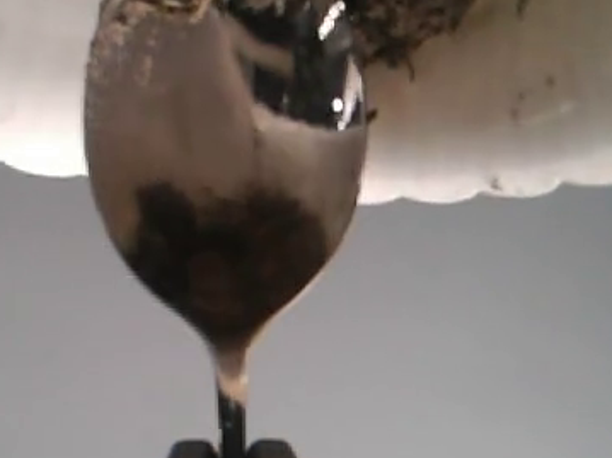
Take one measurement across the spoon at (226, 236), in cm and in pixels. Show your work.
Physical size ~ 3.1 cm
Endpoints: (106, 226), (337, 246)
Apparent size = sqrt((337 - 106)**2 + (246 - 226)**2) = 232 px
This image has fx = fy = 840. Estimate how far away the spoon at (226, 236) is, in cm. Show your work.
Distance = focal length * physical size / apparent size = 840 * 3.1 / 232 = 11.2 cm
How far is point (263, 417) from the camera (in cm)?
59.5
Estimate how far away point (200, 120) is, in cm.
10.5
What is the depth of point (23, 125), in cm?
14.0
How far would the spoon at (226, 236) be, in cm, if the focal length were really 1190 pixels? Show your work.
Distance = focal length * physical size / apparent size = 1190 * 3.1 / 232 = 15.9 cm
